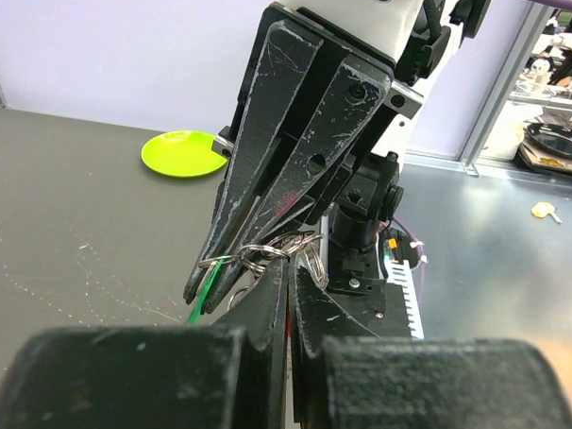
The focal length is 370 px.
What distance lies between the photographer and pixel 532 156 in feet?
2.482

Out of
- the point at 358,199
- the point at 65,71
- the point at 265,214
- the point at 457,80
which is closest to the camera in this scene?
the point at 265,214

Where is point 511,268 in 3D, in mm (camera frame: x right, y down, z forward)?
(333, 80, 540)

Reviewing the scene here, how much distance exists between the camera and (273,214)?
0.162 m

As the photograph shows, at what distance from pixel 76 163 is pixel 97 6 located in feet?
0.953

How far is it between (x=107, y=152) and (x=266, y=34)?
0.605 m

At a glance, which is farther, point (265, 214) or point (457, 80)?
point (457, 80)

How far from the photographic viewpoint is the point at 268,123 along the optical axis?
0.155 m

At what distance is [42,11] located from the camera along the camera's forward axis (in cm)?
67.7

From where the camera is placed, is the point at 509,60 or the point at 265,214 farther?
the point at 509,60

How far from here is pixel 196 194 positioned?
59.5 centimetres

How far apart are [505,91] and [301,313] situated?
29.54 inches

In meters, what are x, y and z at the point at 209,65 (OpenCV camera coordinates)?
(-0.146, -0.282, 0.698)

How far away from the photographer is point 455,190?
0.689 metres

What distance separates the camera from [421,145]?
77.5cm

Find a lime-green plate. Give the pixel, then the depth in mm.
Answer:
(182,151), 678 mm

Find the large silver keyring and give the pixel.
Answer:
[262,248]

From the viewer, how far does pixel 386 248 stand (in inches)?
21.70

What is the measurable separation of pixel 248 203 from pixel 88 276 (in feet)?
1.231
